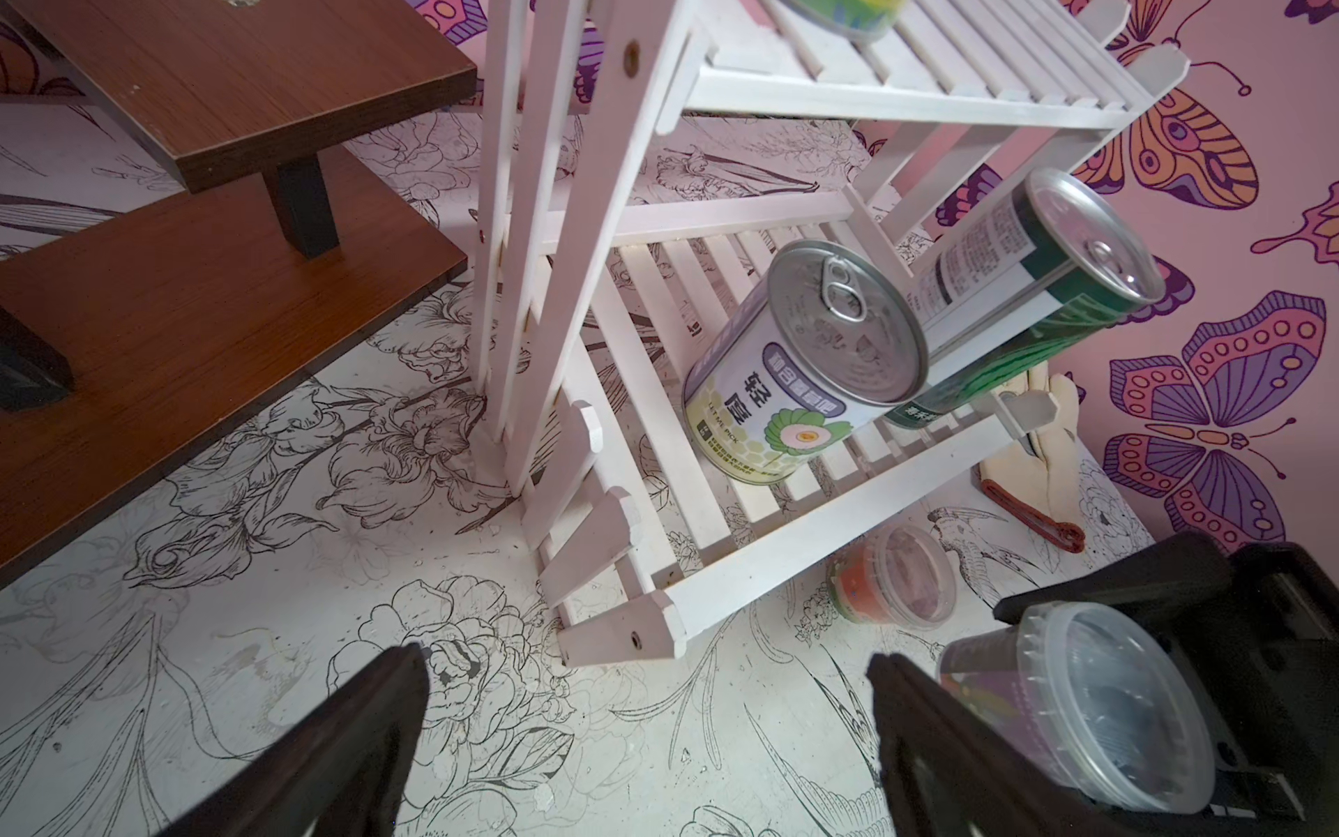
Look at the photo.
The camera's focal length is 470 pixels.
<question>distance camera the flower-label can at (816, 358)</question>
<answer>About 168mm</answer>
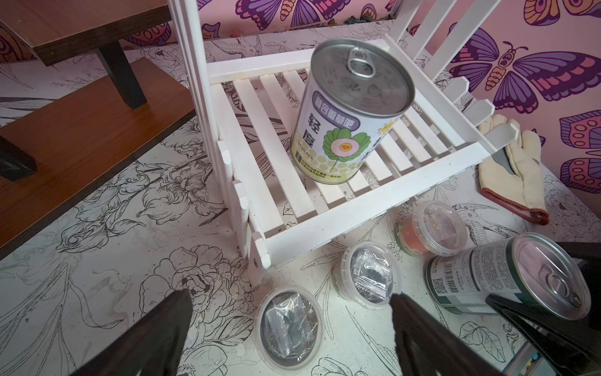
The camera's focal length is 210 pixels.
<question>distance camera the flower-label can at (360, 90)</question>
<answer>About 138mm</answer>
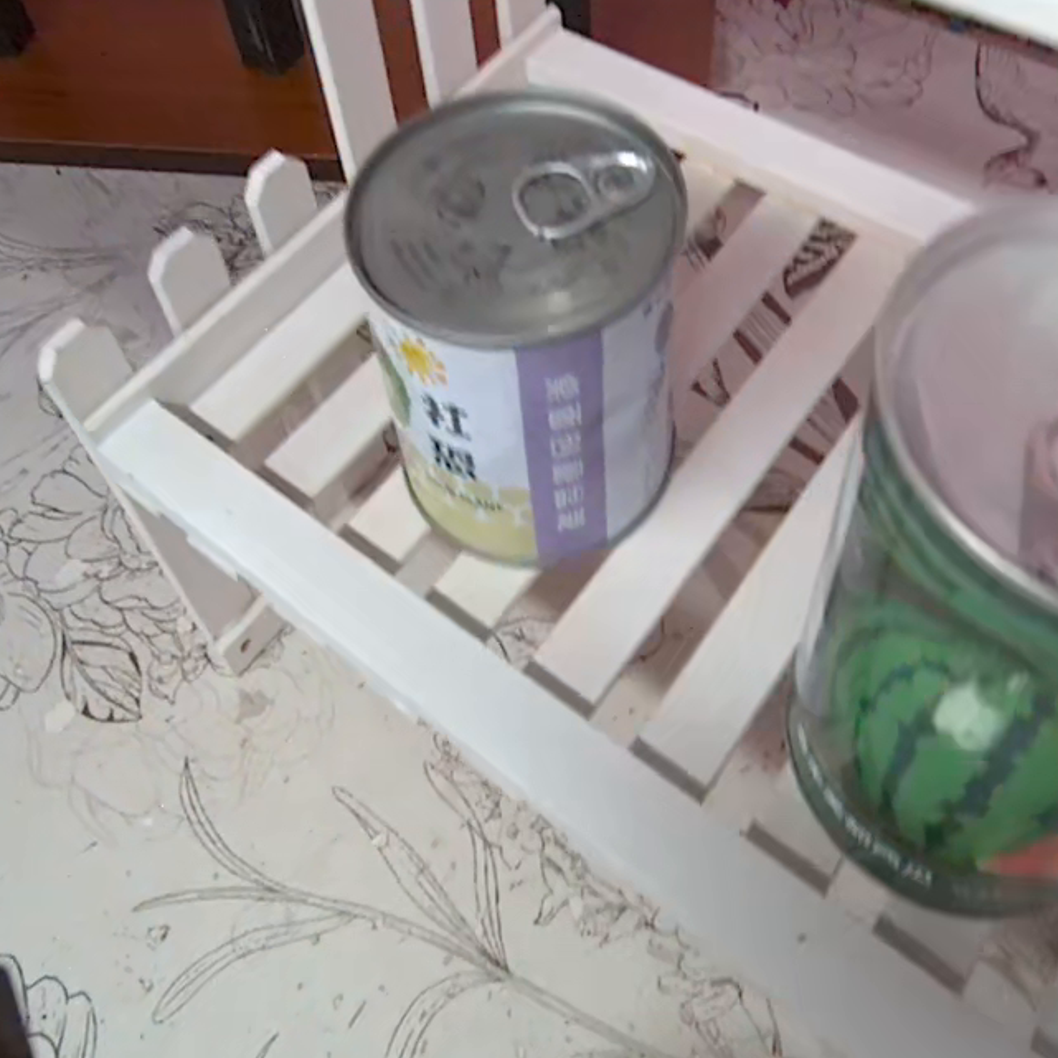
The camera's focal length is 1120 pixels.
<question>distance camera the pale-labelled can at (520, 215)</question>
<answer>About 243mm</answer>
